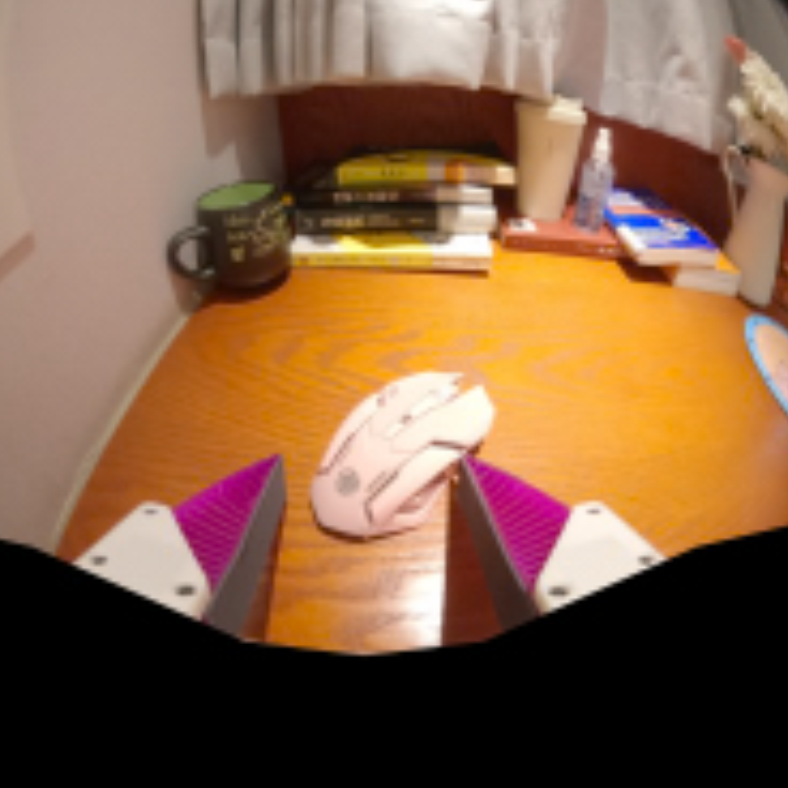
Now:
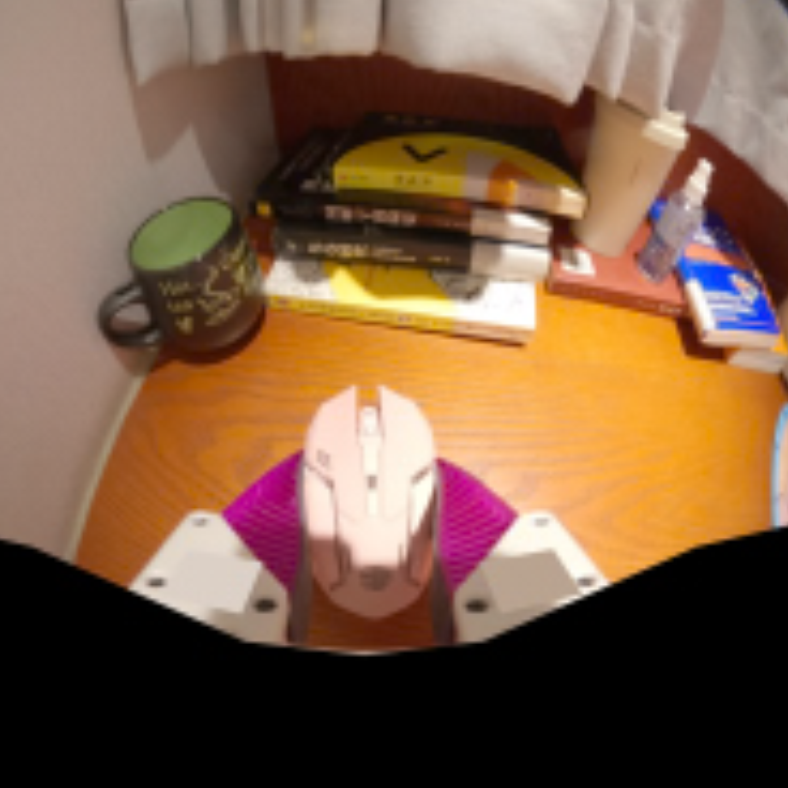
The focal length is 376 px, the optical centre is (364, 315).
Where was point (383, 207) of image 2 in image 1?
[373, 190]
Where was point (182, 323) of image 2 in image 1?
[235, 252]
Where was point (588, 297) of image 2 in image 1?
[537, 249]
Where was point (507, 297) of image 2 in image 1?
[469, 242]
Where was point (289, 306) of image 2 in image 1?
[308, 263]
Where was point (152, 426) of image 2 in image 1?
[198, 342]
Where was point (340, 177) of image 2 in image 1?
[342, 174]
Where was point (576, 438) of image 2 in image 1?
[539, 322]
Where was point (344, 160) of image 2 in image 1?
[344, 165]
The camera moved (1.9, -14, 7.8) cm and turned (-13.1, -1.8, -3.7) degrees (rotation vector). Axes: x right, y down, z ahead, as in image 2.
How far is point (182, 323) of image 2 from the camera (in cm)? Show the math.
In image 1: (235, 252)
Lens distortion: too large to triangulate
Depth: about 22.5 cm
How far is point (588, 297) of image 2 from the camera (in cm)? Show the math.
In image 1: (537, 249)
Lens distortion: too large to triangulate
Depth: about 29.5 cm
